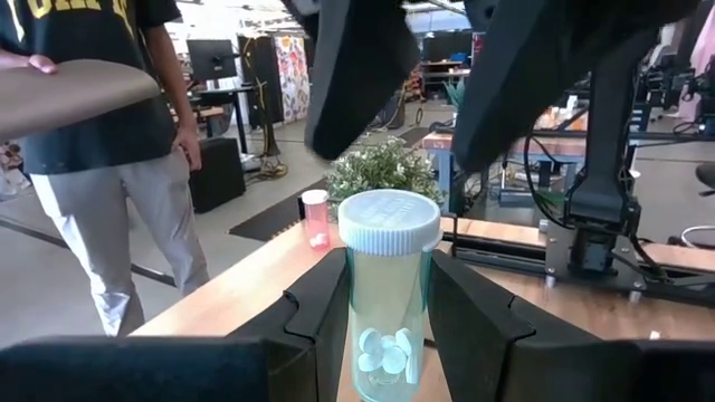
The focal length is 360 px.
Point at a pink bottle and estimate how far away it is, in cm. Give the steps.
Pixel: (314, 197)
Edge pixels: (314, 190), (317, 248)
Span in the image = √((317 − 314)² + (248 − 190)²) = 58 px
True span ≈ 6.3 cm
Depth = focal length × true span / span in the image = 360 × 6.3 / 58 = 39.1 cm
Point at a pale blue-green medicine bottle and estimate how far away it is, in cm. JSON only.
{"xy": [388, 218], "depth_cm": 10.1}
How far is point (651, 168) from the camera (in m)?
3.213
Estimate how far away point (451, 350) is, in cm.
8.3
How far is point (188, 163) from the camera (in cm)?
118.9
